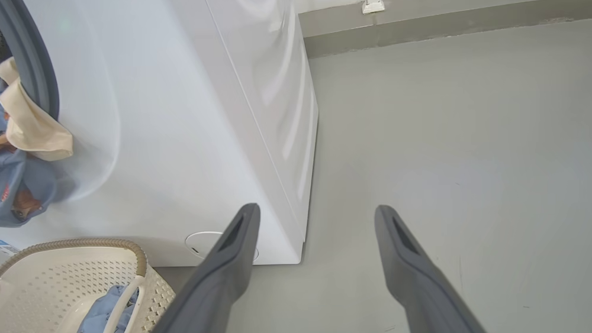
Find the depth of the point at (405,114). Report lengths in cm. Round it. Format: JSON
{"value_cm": 65}
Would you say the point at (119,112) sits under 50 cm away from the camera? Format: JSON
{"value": true}
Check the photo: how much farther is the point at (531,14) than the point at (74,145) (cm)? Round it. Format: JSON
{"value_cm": 43}
